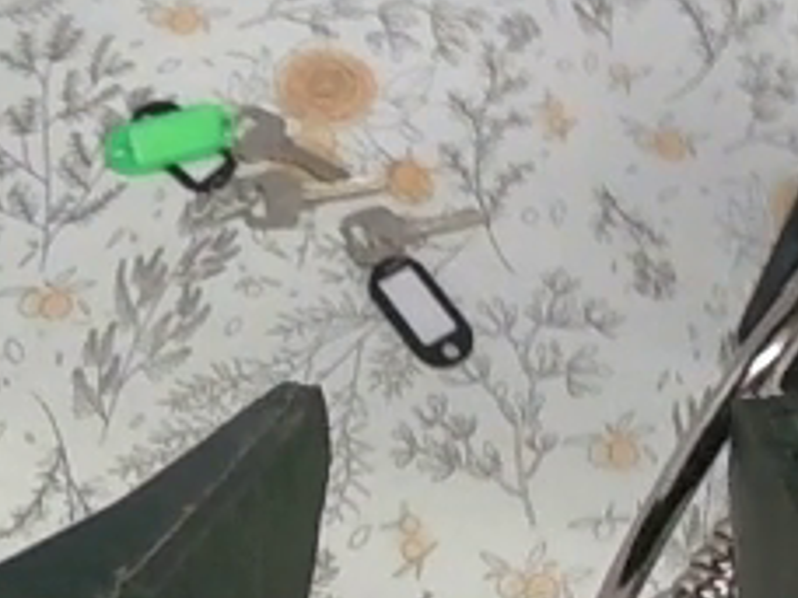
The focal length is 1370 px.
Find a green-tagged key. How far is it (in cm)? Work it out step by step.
Location: (145, 145)
Edges: (108, 156), (236, 120)
Apparent size = √((236 - 108)² + (156 - 120)²) = 133 px
True size ≈ 4.9 cm
Distance = focal length · true size / apparent size = 1370 · 4.9 / 133 = 50.5 cm
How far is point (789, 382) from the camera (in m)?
0.189
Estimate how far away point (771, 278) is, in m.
0.188
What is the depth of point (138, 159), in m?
0.505
